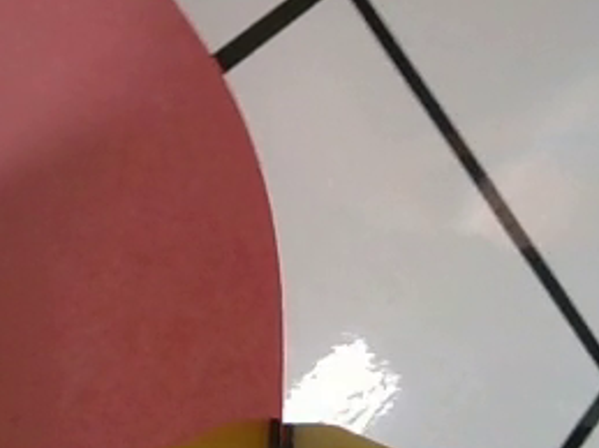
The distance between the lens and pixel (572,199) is 191 mm.
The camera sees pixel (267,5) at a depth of 158 mm.
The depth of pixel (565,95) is 193 mm.
